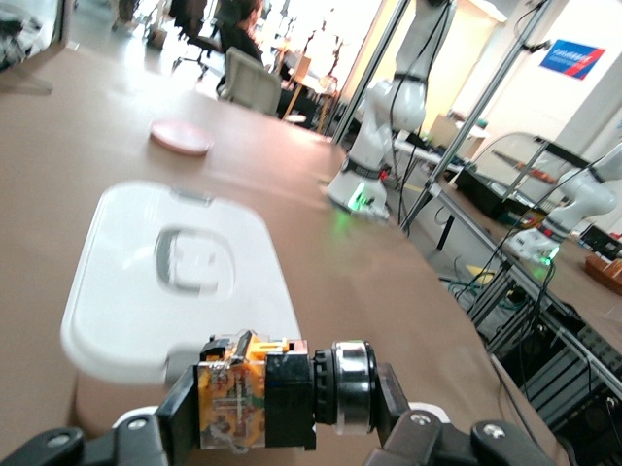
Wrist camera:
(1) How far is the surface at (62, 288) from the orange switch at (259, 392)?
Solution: 53.3 centimetres
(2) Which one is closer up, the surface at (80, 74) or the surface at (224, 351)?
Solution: the surface at (224, 351)
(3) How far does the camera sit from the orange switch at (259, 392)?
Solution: 12.5 centimetres
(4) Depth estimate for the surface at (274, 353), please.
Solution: 13.3 centimetres
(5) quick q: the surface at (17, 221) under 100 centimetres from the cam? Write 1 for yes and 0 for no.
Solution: 1
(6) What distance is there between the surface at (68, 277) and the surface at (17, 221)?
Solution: 14.6 centimetres
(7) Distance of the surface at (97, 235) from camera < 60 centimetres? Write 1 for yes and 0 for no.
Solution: 1
